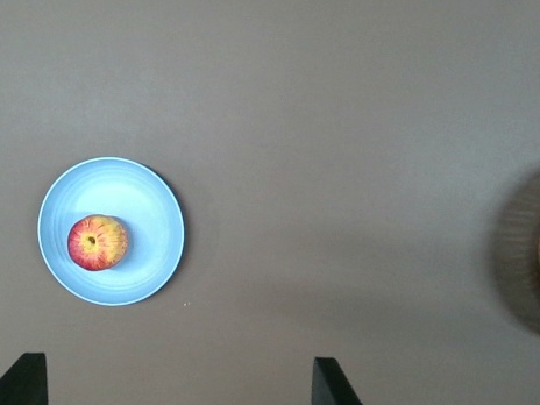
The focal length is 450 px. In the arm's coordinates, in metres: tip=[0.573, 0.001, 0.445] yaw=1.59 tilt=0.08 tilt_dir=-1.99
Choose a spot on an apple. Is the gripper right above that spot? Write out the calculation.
Apple: pixel (97, 237)
Spot straight below the gripper: (227, 241)
Gap right in the image ≈ -0.158 m
Gap up in the image ≈ 0.013 m
Image right, in the arm's axes = (cos(yaw), sin(yaw)) = (cos(1.59), sin(1.59)) = (-0.019, 1.000)
Image up, in the arm's axes = (-sin(yaw), cos(yaw)) = (-1.000, -0.019)
Move = gap right · image right + gap up · image up = -0.158 · (-0.019, 1.000) + 0.013 · (-1.000, -0.019) = (-0.010, -0.158) m
New position = tip + move = (0.573, 0.001) + (-0.010, -0.158) = (0.563, -0.157) m
Length of the move = √((-0.010)² + (-0.158)²) = 0.158 m
Lined up (within 0.02 m)? 0.158 ≥ 0.02, so no
